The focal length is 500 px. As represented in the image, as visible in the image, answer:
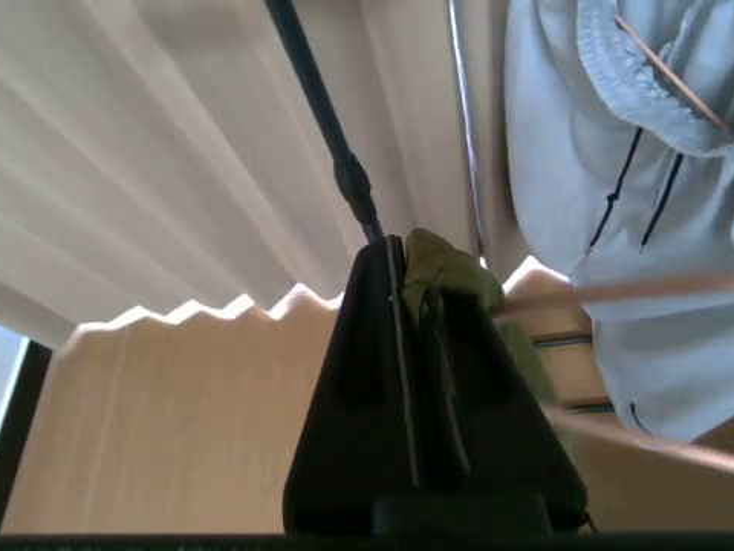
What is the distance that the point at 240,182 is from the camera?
1034mm

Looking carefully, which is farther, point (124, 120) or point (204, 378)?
point (204, 378)

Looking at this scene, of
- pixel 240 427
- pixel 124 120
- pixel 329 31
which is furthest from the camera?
pixel 240 427

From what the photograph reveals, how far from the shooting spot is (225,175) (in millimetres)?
1010

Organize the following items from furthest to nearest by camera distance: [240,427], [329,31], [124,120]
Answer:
1. [240,427]
2. [124,120]
3. [329,31]

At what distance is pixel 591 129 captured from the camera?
1.806ft

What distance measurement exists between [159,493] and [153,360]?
398 mm

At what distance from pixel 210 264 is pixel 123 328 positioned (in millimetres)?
526

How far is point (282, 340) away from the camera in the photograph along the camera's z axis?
145.9 centimetres

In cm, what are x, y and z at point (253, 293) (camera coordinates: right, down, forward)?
(-33.8, 5.3, 146.6)

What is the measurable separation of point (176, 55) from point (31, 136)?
1.255ft

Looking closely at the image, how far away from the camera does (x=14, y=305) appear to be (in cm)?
148.2

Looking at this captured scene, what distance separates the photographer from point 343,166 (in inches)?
19.77

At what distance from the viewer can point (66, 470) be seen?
1.458m

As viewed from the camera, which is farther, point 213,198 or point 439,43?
point 213,198

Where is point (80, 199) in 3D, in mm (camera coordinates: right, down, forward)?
(-632, -166, 1086)

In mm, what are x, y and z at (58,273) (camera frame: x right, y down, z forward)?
(-850, -6, 1358)

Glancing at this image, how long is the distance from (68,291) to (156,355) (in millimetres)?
317

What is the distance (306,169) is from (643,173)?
0.637m

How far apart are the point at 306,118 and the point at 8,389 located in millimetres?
1424

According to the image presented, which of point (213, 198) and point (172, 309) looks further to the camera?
point (172, 309)

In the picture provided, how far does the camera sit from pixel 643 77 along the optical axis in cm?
42.2

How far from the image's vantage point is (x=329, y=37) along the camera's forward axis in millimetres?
717
